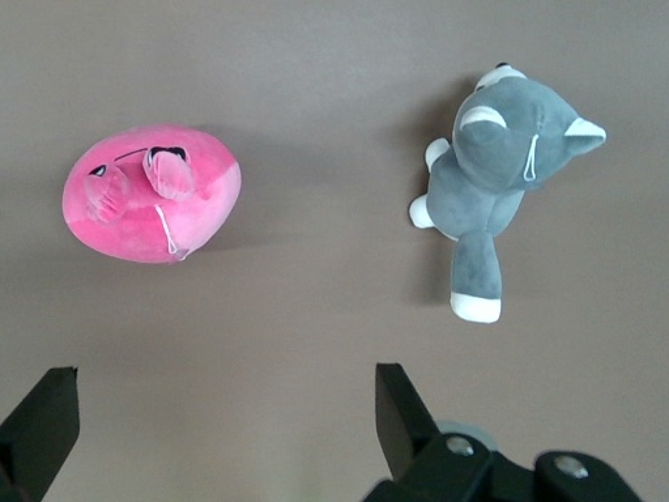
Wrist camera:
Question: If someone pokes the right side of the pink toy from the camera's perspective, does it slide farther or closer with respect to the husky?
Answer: farther

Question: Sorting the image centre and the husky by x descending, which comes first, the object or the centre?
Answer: the object

